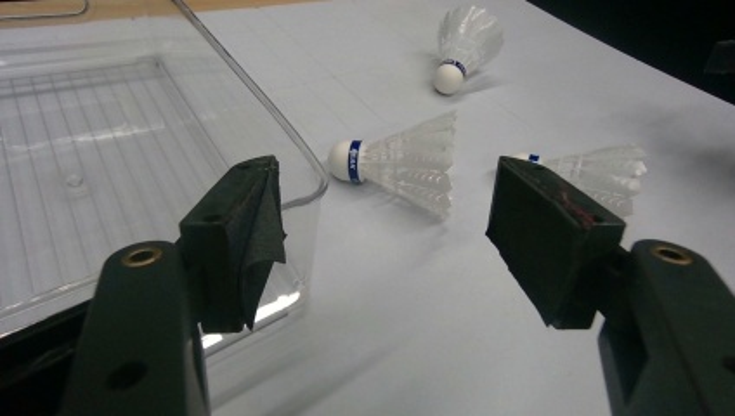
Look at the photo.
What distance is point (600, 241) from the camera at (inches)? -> 3.0 in.
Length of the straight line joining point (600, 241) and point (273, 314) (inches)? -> 5.3 in.
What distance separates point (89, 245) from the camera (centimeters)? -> 18.0 cm.
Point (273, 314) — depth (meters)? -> 0.167 m.
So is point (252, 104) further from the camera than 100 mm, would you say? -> Yes.
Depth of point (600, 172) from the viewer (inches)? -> 8.8 in.
